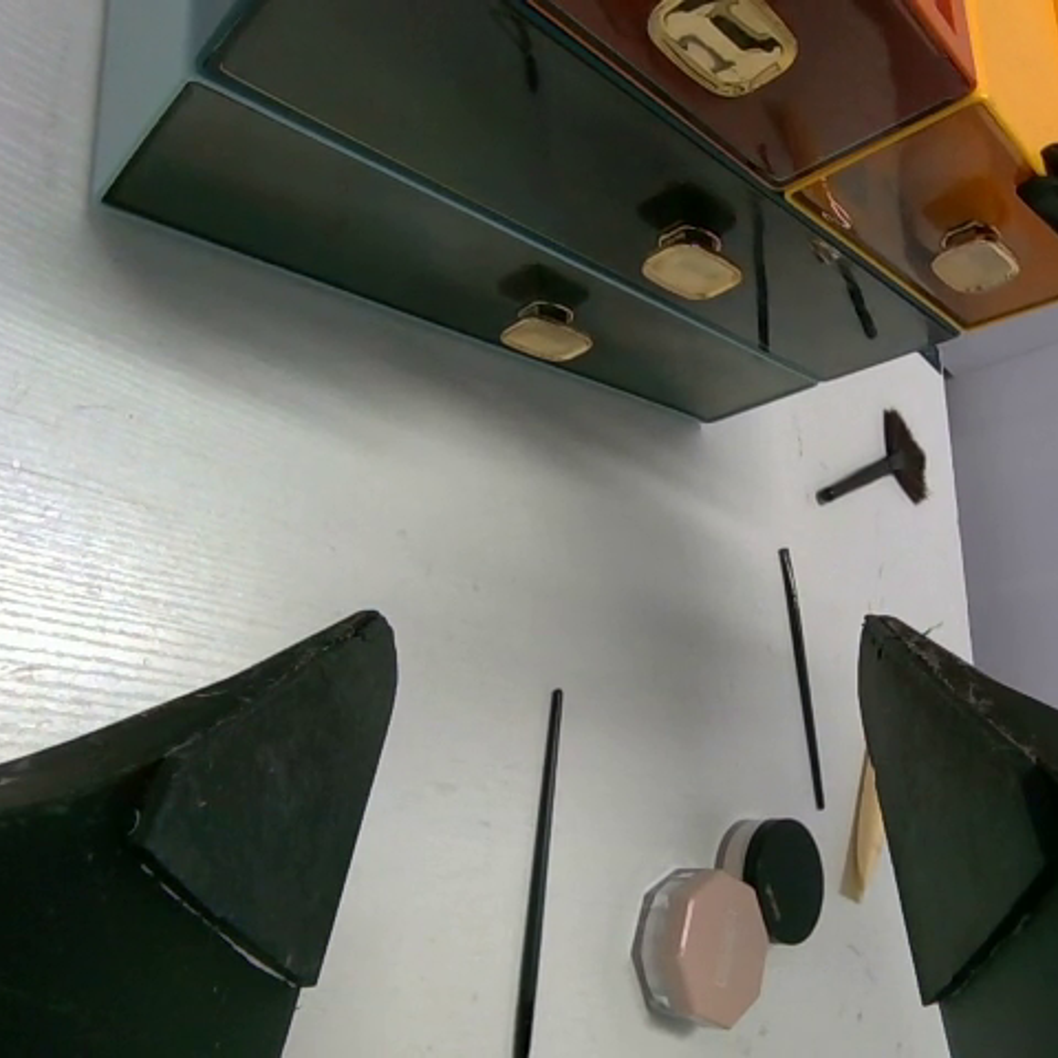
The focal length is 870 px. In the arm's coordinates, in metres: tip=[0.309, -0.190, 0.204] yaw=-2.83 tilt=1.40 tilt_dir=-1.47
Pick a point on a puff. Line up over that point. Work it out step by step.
Puff: at (704, 944)
Spot straight below the gripper: (152, 748)
Gap right in the image ≈ 0.235 m
Gap up in the image ≈ -0.057 m
Image right, in the arm's axes = (cos(yaw), sin(yaw)) = (cos(-2.83), sin(-2.83)) = (-0.952, -0.307)
Image up, in the arm's axes = (-sin(yaw), cos(yaw)) = (0.307, -0.952)
Move = gap right × image right + gap up × image up = 0.235 × (-0.952, -0.307) + (-0.057) × (0.307, -0.952) = (-0.241, -0.018) m
New position = tip + move = (0.309, -0.190) + (-0.241, -0.018) = (0.068, -0.208) m
Length of the move = √((-0.241)² + (-0.018)²) = 0.242 m
Lined up before the move (within 0.02 m)? 0.242 ≥ 0.02, so no
